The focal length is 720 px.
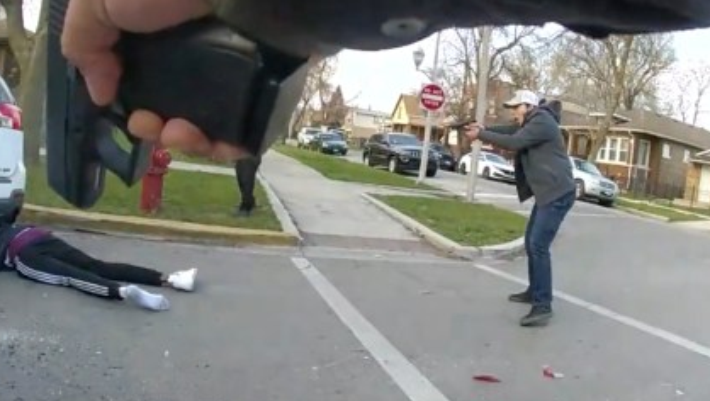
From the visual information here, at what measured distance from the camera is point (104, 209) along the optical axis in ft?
25.4

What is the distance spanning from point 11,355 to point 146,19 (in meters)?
3.03

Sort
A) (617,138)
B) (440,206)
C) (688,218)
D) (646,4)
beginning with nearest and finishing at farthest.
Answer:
1. (646,4)
2. (440,206)
3. (688,218)
4. (617,138)

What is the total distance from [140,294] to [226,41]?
3.87 m

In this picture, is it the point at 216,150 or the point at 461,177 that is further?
the point at 461,177

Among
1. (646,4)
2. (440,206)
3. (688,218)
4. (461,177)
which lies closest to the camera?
(646,4)

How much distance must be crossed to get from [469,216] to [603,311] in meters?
5.88

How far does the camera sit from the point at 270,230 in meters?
8.14

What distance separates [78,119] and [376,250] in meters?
7.23

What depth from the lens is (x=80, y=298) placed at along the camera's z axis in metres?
4.71

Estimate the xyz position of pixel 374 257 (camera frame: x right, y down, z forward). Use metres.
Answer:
(0.21, 0.64, 8.07)

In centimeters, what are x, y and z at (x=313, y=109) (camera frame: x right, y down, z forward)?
(-417, -906, 7158)

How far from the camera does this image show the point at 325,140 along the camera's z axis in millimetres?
44406

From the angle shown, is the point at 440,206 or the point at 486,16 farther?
the point at 440,206

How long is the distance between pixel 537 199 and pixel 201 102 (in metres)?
5.00

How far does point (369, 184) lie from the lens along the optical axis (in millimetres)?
17419

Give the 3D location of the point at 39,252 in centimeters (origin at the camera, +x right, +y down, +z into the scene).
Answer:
(-221, 36, 493)

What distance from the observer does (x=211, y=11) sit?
3.53 ft

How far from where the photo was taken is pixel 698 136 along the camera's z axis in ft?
159

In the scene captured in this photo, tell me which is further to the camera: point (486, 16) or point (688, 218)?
point (688, 218)

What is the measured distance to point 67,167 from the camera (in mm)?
1486

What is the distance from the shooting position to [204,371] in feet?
12.3

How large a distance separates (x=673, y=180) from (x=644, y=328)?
41092mm
